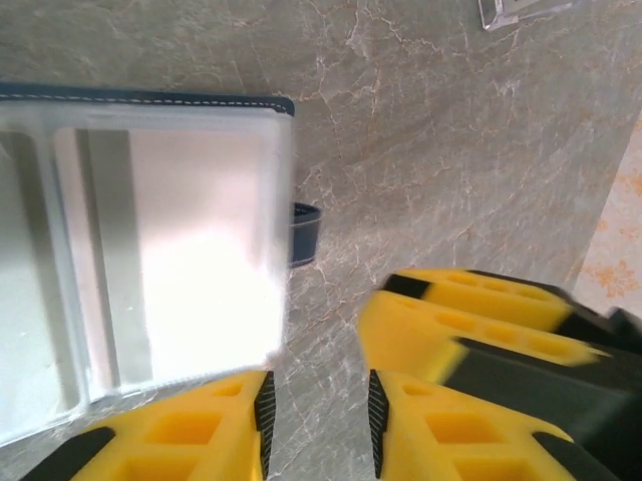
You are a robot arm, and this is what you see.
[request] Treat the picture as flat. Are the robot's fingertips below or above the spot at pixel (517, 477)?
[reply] above
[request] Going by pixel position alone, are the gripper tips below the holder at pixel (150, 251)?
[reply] yes
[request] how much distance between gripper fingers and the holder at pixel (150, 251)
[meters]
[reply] 0.068
